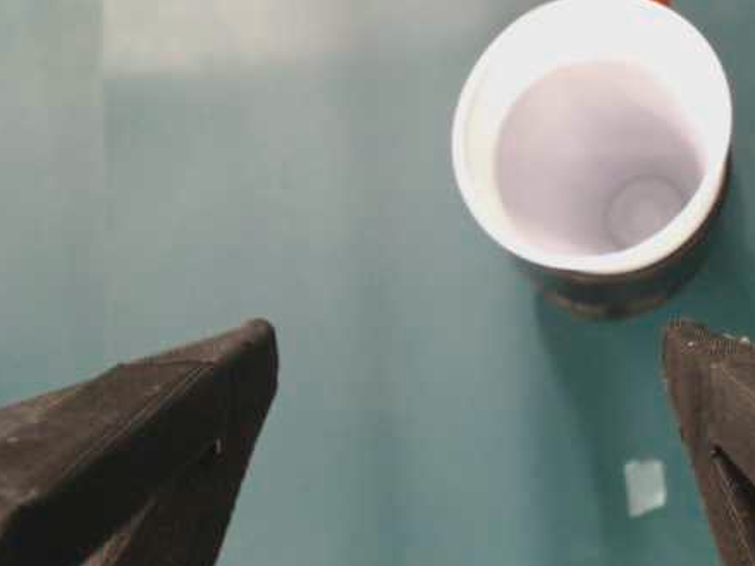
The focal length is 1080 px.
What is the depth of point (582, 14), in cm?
29.6
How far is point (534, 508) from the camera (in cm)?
35.5
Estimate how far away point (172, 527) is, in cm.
10.3
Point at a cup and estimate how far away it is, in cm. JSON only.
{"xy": [594, 117], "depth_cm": 32.6}
